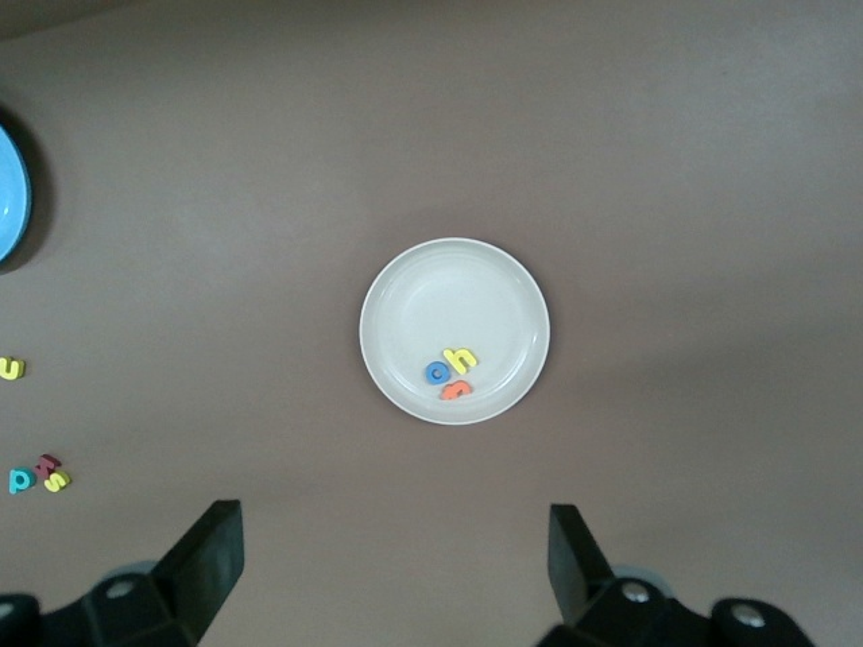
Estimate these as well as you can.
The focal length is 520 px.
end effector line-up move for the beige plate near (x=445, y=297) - right 26 millimeters, up 44 millimeters
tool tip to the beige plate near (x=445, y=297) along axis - 402 millimeters
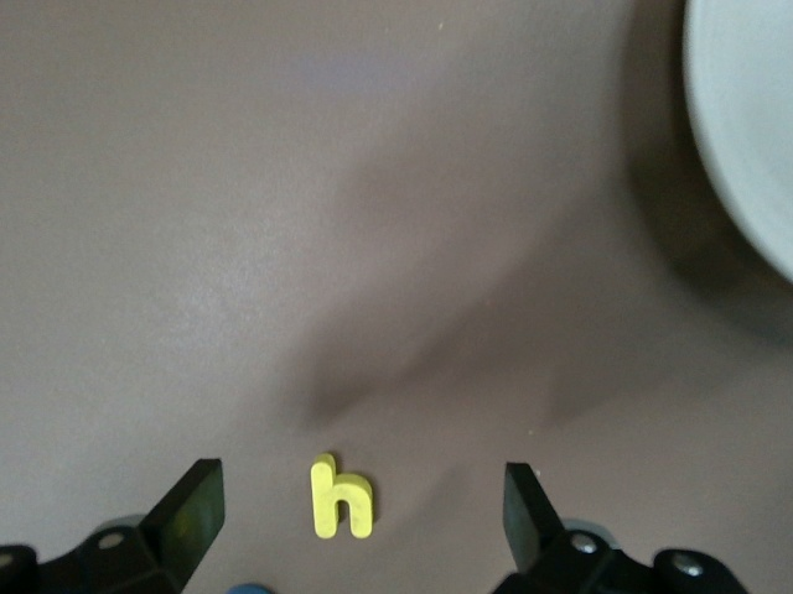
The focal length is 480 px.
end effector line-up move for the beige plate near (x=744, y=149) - right 126 millimeters, up 110 millimeters
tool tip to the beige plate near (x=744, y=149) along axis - 6 millimeters
